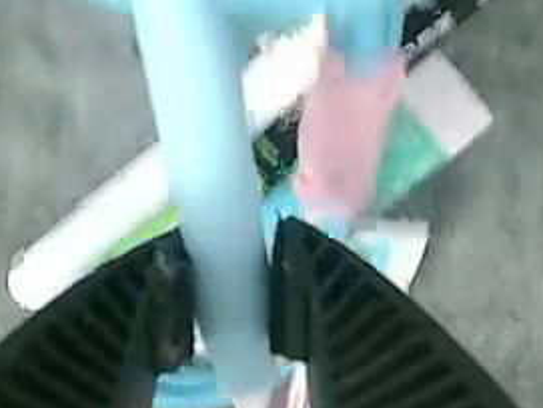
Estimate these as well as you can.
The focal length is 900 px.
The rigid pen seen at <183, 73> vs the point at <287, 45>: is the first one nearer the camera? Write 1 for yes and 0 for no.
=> 1
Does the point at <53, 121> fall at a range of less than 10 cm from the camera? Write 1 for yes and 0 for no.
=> 0
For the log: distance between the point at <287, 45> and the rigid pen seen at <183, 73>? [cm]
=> 7.9 cm
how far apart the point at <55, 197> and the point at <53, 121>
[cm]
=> 1.8 cm
